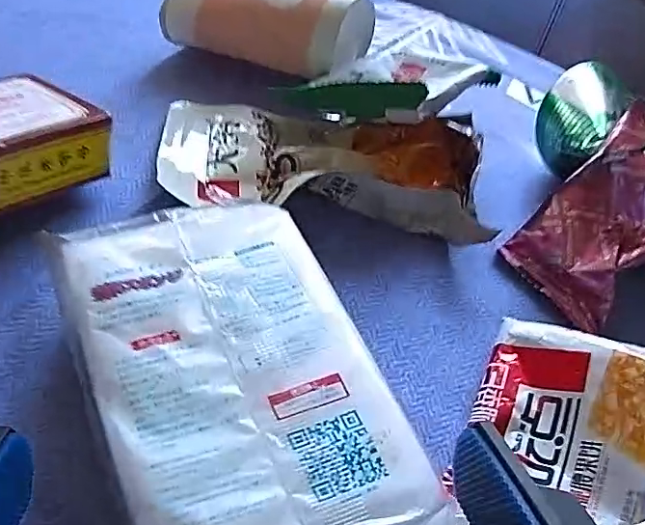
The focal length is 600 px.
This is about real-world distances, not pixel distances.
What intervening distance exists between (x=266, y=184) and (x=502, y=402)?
106mm

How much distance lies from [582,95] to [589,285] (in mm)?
92

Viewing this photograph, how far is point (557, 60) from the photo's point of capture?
67.0 cm

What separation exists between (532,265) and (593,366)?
60 mm

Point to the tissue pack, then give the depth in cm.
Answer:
(237, 400), 11.4 cm

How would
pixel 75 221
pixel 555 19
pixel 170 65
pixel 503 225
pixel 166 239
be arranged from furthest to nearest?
pixel 555 19 → pixel 170 65 → pixel 503 225 → pixel 75 221 → pixel 166 239

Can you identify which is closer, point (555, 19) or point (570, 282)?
point (570, 282)

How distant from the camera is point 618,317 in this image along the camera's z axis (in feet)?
0.70

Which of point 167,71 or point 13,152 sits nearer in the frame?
point 13,152

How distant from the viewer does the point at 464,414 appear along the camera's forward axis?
0.17m

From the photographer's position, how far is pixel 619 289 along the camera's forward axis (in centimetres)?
22.7

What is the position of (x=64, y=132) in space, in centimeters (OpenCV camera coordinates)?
(-7.7, -4.0, 16.4)

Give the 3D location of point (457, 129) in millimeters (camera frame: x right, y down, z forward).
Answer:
(51, -49, 213)

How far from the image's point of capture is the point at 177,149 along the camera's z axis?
0.698ft

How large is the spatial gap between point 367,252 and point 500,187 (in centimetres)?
8.8

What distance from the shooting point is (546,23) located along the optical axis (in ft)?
2.10

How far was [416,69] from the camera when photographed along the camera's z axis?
0.804 ft

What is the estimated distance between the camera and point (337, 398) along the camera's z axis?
0.391 ft
